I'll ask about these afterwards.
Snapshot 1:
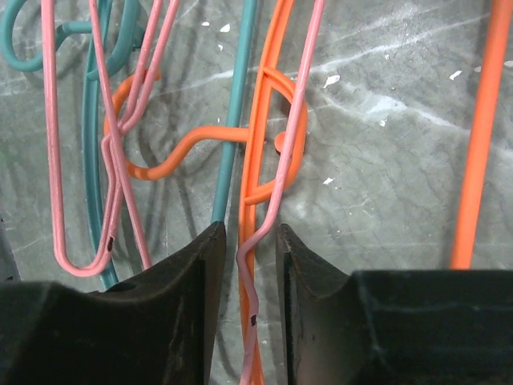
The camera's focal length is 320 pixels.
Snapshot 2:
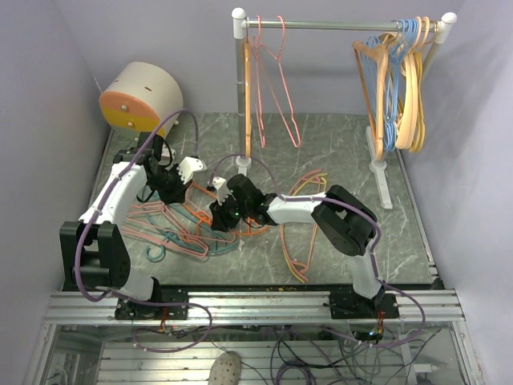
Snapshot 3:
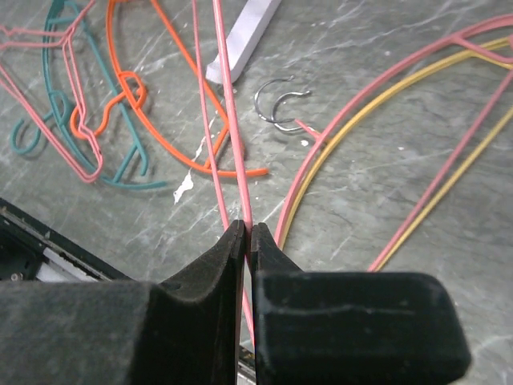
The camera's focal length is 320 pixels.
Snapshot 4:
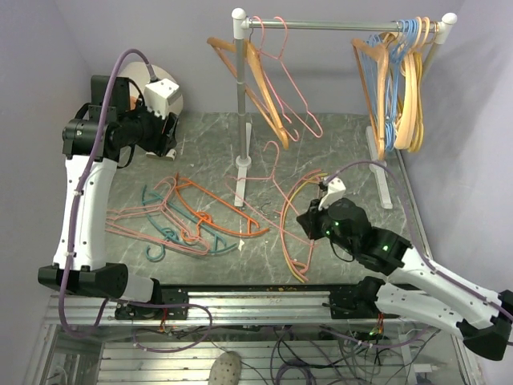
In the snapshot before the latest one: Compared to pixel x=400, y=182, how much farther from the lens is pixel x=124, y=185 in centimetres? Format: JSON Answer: {"value_cm": 8.2}
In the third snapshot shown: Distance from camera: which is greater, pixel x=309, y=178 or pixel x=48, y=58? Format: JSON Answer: {"value": "pixel x=48, y=58"}
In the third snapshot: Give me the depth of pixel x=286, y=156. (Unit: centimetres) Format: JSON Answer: {"value_cm": 34.8}
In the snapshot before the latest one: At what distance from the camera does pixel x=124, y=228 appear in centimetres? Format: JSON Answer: {"value_cm": 38.9}
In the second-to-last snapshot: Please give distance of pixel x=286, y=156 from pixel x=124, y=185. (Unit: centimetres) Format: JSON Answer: {"value_cm": 20.7}
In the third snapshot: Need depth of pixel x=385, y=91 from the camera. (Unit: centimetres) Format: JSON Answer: {"value_cm": 33.0}
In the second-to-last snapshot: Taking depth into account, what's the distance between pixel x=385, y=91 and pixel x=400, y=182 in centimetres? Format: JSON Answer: {"value_cm": 9.9}
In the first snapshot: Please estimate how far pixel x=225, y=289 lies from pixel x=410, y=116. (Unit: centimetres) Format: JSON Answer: {"value_cm": 12.6}
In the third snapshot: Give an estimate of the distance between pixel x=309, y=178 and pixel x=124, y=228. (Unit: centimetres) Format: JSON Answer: {"value_cm": 23.6}
